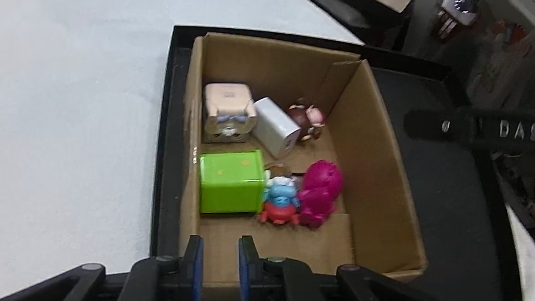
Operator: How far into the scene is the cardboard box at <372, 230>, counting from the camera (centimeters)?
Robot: The cardboard box at <372, 230> sits about 24.9 cm away.
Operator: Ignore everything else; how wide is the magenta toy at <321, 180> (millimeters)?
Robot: Something like 31 mm.
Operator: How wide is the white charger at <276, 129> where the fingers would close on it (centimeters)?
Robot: Something like 4.8 cm.
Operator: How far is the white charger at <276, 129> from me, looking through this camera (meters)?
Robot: I'd say 0.296 m.
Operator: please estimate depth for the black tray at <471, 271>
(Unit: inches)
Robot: Around 11.7 in.
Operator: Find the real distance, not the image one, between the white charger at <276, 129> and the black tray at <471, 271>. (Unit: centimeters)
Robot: Roughly 28.3 cm in a straight line.
